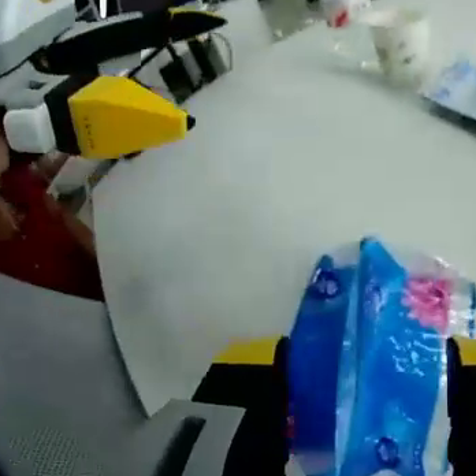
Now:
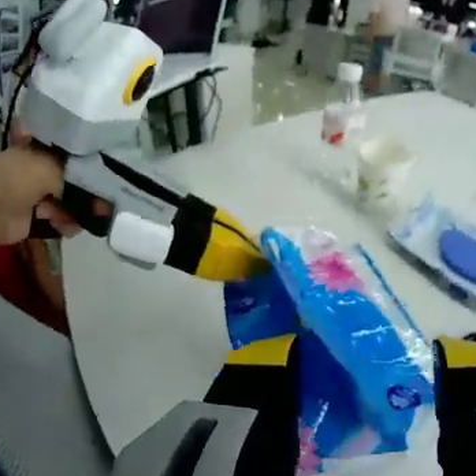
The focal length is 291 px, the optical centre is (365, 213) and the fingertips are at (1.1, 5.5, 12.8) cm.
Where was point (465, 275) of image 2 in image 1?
out of view
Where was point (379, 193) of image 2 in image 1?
[402, 58]
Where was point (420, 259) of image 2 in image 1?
[465, 115]
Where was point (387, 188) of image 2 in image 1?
[410, 50]
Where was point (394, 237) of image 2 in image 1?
[430, 98]
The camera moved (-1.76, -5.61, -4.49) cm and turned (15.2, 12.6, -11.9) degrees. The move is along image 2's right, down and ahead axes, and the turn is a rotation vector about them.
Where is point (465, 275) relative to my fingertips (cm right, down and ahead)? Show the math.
Same point in image 1: out of view, so can't triangulate
Estimated depth: about 30.5 cm
Right of the camera: about 11.2 cm
Down from the camera: about 6.9 cm
From the fingertips = (right, down, depth) - fingertips = (11.2, 6.9, 30.5) - (1.1, 5.5, 12.8) = (10.1, 1.4, 17.7) cm
Would the fingertips close on that exact spot? no
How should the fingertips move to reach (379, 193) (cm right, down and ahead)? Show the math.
Same point in image 1: (402, 58)
Lens distortion: too large to triangulate
Estimated depth: about 36.1 cm
Right of the camera = (x - centre x) * depth / focal length = (379 - 365) * 36.1 / 291 = 1.7 cm
Down from the camera = (y - centre y) * depth / focal length = (193 - 213) * 36.1 / 291 = -2.5 cm
From the fingertips = (right, down, depth) - fingertips = (1.7, -2.5, 36.1) - (1.1, 5.5, 12.8) = (0.6, -8.0, 23.3) cm
Would the fingertips close on that exact spot? no
